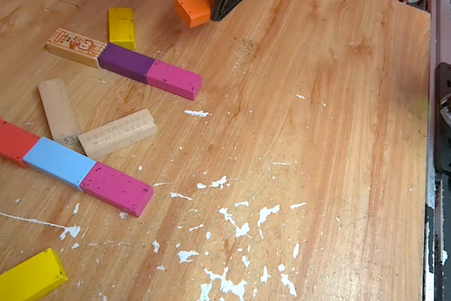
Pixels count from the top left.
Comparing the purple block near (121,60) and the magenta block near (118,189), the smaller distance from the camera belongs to the magenta block.
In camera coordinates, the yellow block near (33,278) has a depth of 25 centimeters.
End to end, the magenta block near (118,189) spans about 6 centimeters.
